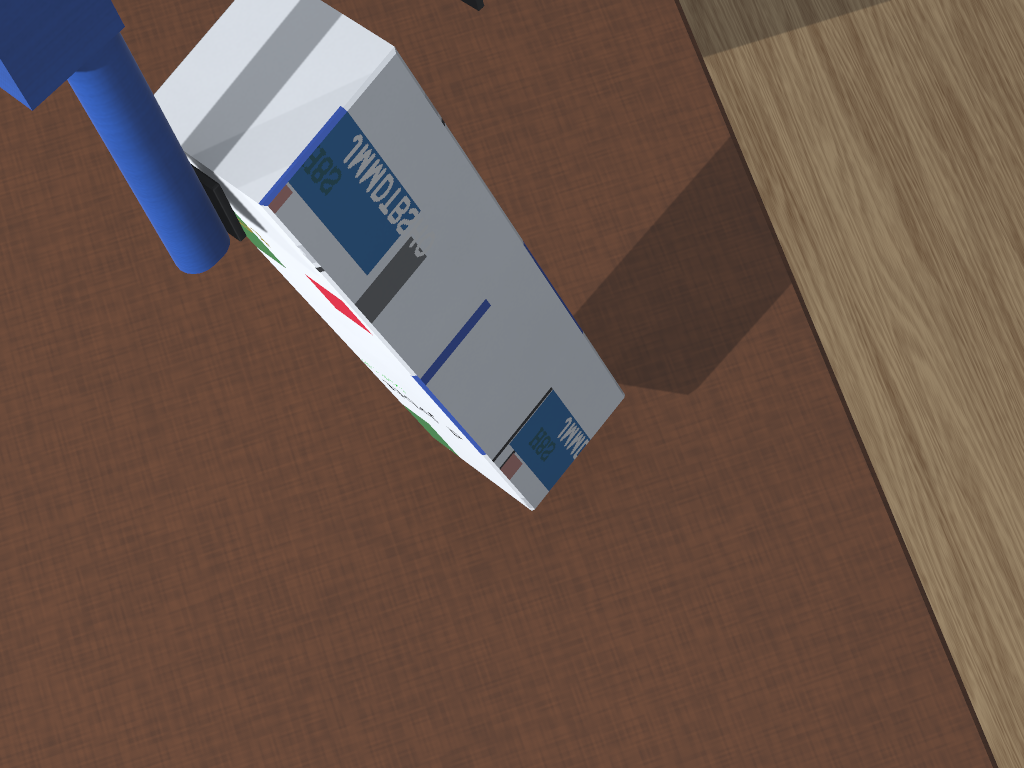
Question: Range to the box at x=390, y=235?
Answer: 44.1cm.

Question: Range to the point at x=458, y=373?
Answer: 49.5cm.

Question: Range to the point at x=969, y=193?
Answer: 163.7cm.

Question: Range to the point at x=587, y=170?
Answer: 63.0cm.

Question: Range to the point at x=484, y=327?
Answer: 49.2cm.

